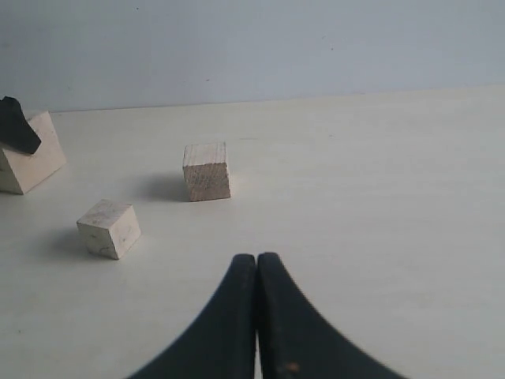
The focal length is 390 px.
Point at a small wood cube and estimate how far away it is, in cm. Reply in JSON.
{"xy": [109, 227], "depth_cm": 36.4}
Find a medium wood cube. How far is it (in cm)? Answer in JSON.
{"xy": [207, 170], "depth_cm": 43.1}
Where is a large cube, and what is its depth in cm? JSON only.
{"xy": [28, 162], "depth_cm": 49.8}
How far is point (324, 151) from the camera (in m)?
0.525
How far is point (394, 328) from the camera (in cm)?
30.0
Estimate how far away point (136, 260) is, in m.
0.384
